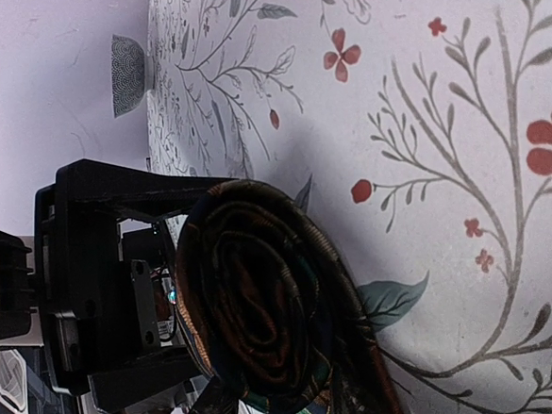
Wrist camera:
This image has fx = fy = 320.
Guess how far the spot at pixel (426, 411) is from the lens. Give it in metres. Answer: Around 0.07 metres.
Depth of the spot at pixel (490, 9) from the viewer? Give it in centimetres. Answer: 4 centimetres, roughly.
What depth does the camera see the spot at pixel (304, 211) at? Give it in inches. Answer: 4 inches or so.
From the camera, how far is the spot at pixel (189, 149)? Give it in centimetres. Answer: Close to 25 centimetres.
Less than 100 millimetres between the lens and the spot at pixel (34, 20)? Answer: no
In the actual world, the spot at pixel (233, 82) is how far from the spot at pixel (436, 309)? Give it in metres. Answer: It's about 0.13 metres.
